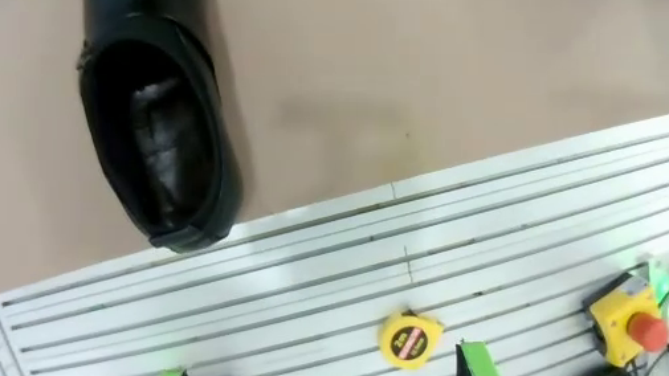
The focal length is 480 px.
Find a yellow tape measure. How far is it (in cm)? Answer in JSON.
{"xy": [410, 338], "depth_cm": 48.6}
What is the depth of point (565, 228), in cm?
48.7
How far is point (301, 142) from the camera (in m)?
0.32
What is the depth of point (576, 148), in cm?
46.8
